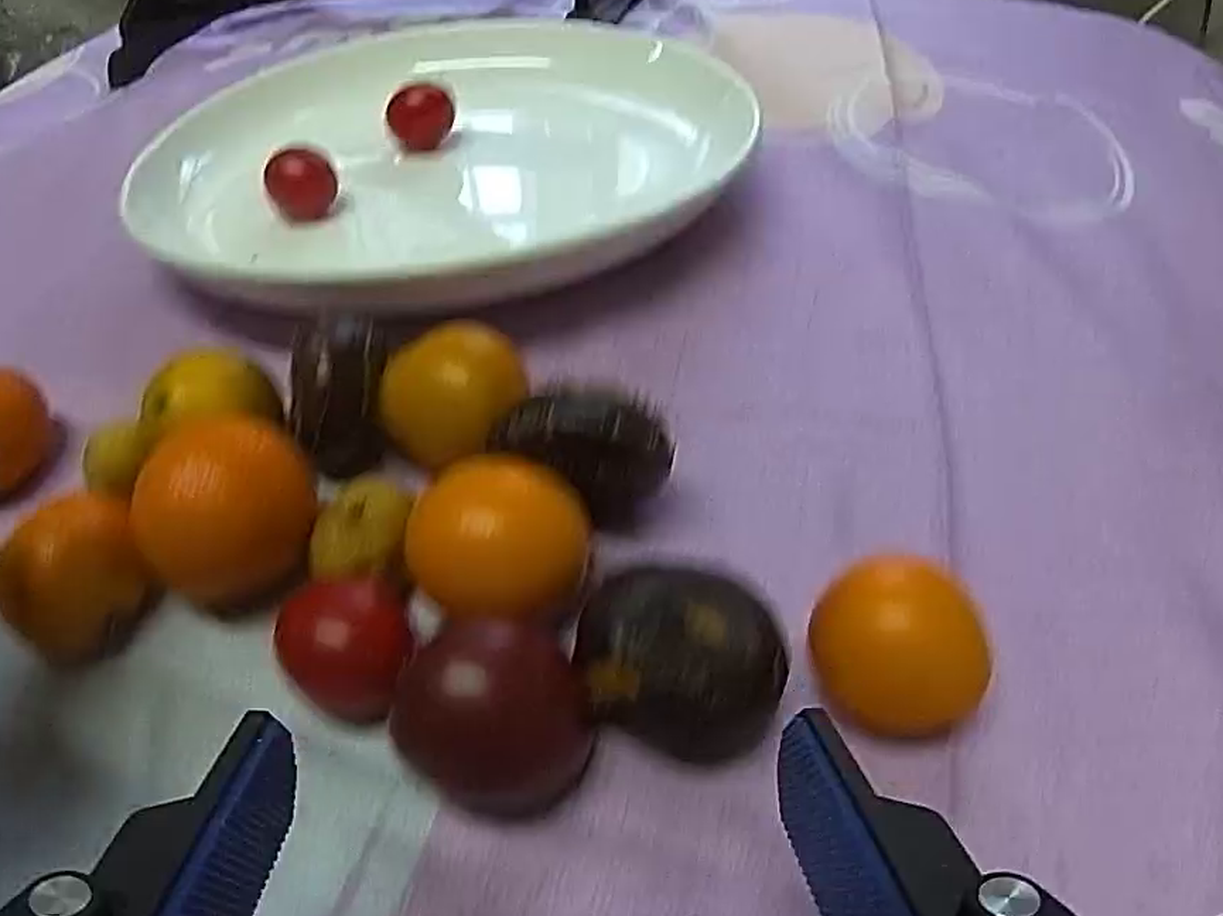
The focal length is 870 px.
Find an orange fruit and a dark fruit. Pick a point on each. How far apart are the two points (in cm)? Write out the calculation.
Orange fruit: pixel (899, 645), depth ~ 15.5 cm
Dark fruit: pixel (679, 658), depth ~ 15.7 cm
Gap across the image ~ 4.3 cm
Depth gap = 15.7 - 15.5 = 0.2 cm
Straight-line distance = sqrt(gap across the image**2 + depth gap**2) = sqrt(4.3**2 + 0.2**2) = 4.3 cm
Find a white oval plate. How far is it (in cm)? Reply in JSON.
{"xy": [593, 140], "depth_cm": 35.2}
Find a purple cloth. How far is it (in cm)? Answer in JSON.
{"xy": [1025, 306], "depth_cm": 25.8}
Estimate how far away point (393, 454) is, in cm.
23.4
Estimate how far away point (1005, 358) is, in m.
0.243
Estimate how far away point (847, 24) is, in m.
0.423
